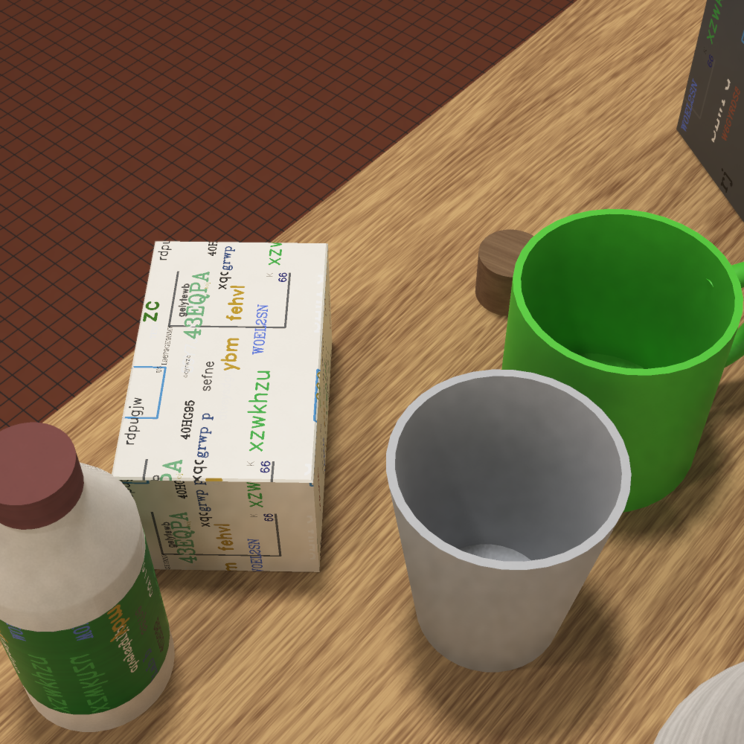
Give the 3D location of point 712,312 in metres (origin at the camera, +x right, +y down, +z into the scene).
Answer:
(0.134, -0.024, 0.489)

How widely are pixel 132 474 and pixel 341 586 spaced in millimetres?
97

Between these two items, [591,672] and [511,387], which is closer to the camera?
[511,387]

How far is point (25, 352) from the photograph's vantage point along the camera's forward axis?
1614 mm

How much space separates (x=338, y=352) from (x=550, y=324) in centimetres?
9.7

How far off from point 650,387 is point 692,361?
0.057ft

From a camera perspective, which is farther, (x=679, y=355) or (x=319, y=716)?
(x=679, y=355)

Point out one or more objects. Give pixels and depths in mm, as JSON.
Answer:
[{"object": "bottle", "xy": [77, 586], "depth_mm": 379}, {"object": "box", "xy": [231, 406], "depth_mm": 461}]

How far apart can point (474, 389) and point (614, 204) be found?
0.227 meters

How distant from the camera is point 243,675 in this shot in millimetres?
461

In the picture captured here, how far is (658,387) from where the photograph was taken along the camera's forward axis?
1.457 ft

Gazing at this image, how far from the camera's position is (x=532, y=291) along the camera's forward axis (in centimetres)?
50.3

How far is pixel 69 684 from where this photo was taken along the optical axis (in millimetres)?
418

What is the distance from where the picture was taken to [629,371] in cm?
43.9

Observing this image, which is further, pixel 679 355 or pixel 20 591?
pixel 679 355

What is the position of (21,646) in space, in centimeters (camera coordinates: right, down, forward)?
(-11.3, 8.9, 40.1)

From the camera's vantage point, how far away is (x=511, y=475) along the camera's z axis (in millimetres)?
463

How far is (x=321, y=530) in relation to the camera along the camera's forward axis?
1.625ft
